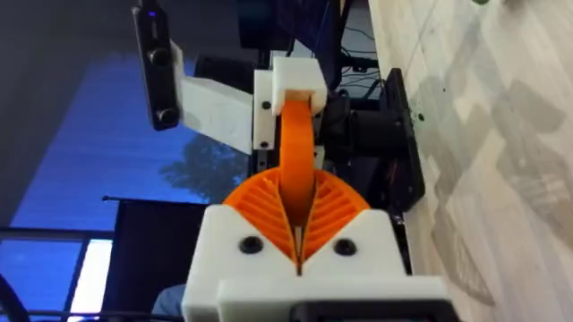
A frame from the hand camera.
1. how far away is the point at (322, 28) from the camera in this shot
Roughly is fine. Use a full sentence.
Relative to the camera, the point at (322, 28) sits at a depth of 3 feet.
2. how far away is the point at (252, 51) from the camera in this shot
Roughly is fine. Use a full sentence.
Relative to the camera, the point at (252, 51) sits at a depth of 9 feet.
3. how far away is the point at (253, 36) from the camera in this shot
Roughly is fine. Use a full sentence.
Relative to the camera, the point at (253, 36) sits at a depth of 6 feet.
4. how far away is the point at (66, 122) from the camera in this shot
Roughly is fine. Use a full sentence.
Relative to the camera, the point at (66, 122) sits at a depth of 9 feet.
